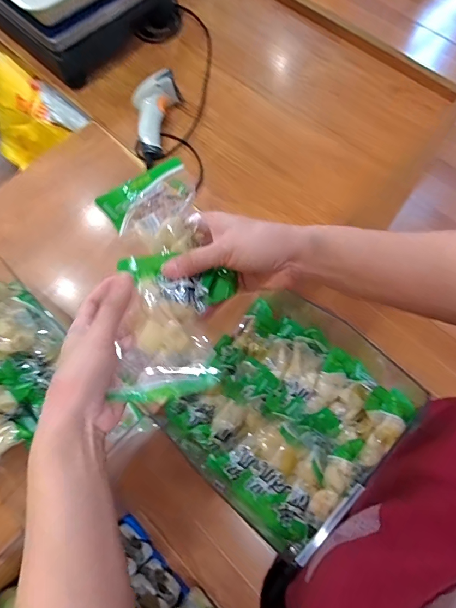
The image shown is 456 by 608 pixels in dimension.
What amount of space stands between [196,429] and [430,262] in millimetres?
352

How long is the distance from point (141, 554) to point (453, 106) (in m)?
1.217

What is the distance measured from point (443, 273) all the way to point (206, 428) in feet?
1.111

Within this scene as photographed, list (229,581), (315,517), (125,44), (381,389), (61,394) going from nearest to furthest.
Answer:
(61,394) < (315,517) < (381,389) < (125,44) < (229,581)

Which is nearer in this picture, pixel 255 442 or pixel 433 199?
pixel 255 442

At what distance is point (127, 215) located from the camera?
1.125 feet

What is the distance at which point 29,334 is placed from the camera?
495mm

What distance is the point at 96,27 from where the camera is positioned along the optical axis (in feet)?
2.366

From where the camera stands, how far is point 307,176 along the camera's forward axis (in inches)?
26.91

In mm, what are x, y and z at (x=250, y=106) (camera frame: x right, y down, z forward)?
(43, -373, 745)

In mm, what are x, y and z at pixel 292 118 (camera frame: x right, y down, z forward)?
(120, -347, 737)

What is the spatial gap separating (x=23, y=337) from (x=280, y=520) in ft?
1.208

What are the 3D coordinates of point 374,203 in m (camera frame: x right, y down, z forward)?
(0.244, -0.167, 0.656)

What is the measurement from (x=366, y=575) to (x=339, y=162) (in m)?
0.639

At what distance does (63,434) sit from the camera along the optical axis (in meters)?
0.266

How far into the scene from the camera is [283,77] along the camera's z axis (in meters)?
0.746

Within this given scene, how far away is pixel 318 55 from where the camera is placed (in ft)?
2.548

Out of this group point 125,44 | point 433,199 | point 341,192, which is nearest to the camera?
point 341,192

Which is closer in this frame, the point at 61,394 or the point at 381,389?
the point at 61,394

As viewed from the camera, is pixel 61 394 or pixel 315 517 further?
pixel 315 517

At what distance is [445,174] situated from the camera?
1525mm

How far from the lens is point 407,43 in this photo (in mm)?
1946

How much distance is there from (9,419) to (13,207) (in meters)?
0.366
